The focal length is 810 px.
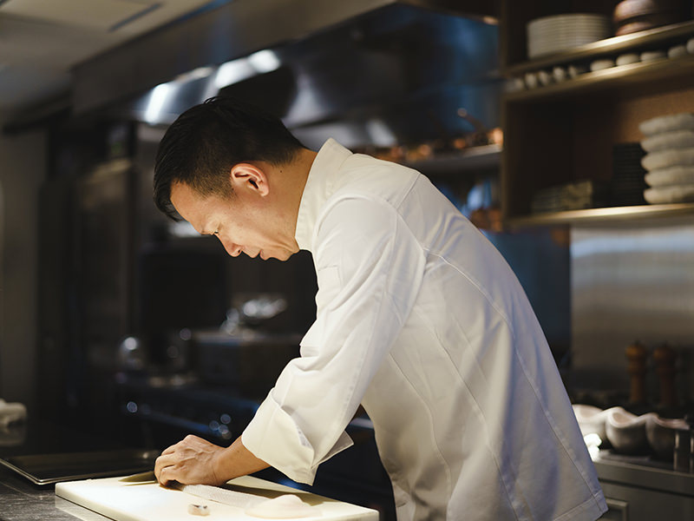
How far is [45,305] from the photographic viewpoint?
19.3 feet

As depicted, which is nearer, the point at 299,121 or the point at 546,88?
the point at 546,88

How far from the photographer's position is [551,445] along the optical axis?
1373 mm

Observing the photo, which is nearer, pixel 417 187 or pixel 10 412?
pixel 417 187

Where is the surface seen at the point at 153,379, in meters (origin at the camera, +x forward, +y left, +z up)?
(4.24, 1.01, -0.62)

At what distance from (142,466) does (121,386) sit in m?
2.90

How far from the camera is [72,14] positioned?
353cm

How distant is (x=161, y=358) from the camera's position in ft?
16.7

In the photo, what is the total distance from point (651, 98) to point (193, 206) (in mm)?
1798

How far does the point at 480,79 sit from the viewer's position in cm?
331

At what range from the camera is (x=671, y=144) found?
2254 mm

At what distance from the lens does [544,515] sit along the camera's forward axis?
4.44 feet

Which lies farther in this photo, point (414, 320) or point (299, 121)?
point (299, 121)

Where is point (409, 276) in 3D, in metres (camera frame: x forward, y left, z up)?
(1.26, -0.10, -0.02)

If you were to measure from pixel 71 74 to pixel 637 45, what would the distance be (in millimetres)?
3420

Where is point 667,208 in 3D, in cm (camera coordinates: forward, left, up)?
(224, -89, 14)

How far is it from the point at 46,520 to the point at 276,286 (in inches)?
152

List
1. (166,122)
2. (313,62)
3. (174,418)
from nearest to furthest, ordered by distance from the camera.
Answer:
(313,62), (174,418), (166,122)

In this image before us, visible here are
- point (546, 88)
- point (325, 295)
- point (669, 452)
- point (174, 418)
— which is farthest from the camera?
point (174, 418)

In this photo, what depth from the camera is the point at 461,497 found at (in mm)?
1309

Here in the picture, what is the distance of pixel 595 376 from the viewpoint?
2.79 meters

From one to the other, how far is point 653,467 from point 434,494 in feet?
3.00

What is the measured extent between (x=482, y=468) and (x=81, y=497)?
0.68 m
